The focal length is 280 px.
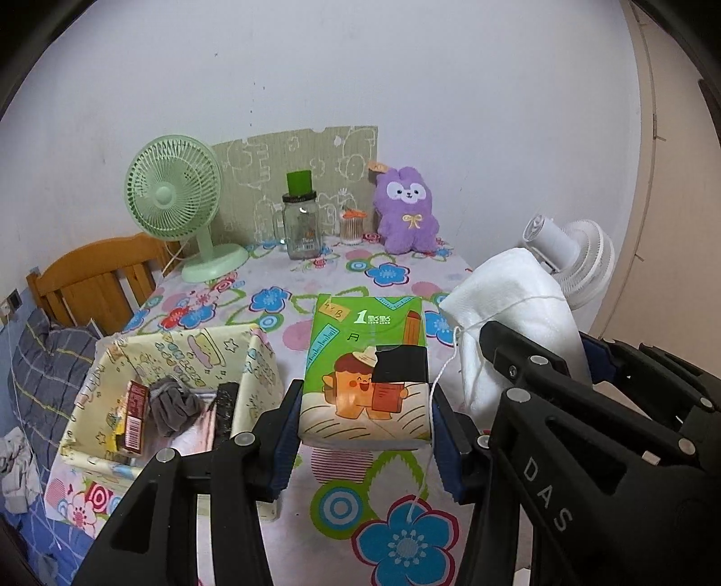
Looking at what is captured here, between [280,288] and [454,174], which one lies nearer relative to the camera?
[280,288]

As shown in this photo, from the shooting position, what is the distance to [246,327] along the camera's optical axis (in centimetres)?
24.0

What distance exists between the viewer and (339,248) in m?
0.623

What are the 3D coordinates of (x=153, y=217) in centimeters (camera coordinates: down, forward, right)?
(-18.4, 38.8, -39.4)

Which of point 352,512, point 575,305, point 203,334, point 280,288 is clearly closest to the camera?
point 352,512

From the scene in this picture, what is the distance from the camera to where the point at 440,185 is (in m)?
0.651

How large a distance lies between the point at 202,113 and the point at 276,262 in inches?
17.55

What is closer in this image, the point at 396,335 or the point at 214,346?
the point at 396,335

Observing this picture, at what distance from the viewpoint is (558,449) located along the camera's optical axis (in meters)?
0.042

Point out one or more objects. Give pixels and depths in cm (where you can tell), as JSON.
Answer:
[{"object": "fabric bin", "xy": [108, 361]}, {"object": "green tissue pack", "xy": [365, 370], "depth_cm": 10.9}, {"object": "grey cloth", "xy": [174, 406], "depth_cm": 21.8}]

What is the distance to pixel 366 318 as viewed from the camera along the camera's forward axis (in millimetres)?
126

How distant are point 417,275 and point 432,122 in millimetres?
410

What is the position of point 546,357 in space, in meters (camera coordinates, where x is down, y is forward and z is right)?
(0.015, 0.084, 0.066)

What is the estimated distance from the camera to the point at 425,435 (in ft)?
0.309

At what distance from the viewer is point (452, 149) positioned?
0.597 metres

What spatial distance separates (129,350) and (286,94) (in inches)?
24.03

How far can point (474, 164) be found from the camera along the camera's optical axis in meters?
0.622

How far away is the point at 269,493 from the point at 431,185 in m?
0.732
